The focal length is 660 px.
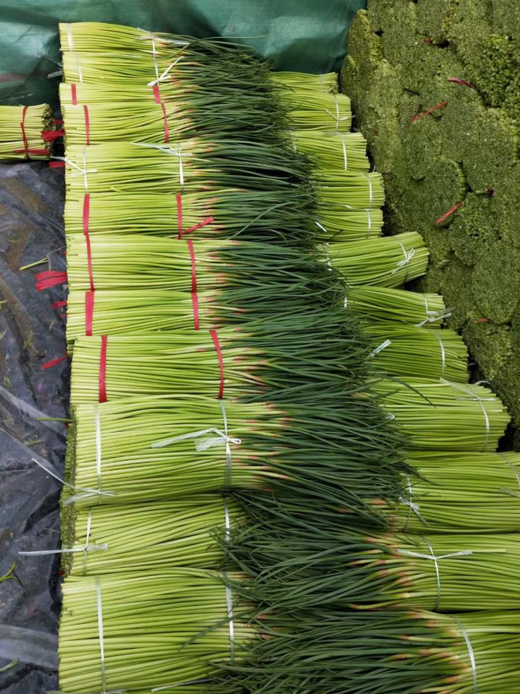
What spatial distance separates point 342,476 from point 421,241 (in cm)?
144

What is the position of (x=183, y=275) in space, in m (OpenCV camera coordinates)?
(-0.29, -0.27, 2.53)

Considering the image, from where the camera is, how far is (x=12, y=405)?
101 inches

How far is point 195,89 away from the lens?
3124 mm

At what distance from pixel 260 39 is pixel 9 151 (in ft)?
4.76

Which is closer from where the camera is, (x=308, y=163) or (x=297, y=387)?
(x=297, y=387)

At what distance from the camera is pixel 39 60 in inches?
137

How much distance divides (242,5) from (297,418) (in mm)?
2477

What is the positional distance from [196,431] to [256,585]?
48 centimetres

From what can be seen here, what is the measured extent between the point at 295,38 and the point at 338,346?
2.12 m

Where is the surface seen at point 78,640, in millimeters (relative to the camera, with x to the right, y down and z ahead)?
(-484, 782, 1757)

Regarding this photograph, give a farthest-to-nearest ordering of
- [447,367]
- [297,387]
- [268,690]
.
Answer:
[447,367]
[297,387]
[268,690]

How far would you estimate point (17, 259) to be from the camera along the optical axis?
2.98 metres

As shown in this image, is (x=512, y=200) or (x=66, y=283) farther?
(x=66, y=283)

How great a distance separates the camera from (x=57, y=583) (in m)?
2.25

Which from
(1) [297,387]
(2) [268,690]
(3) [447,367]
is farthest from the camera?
(3) [447,367]

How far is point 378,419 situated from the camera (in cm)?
219

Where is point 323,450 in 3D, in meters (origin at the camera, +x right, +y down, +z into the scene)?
(0.20, 0.32, 2.06)

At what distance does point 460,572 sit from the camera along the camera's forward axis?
78.3 inches

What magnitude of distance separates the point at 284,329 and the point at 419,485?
0.70 m

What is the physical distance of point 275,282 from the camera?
2532 mm

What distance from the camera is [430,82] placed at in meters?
2.91

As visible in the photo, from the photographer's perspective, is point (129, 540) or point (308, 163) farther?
point (308, 163)
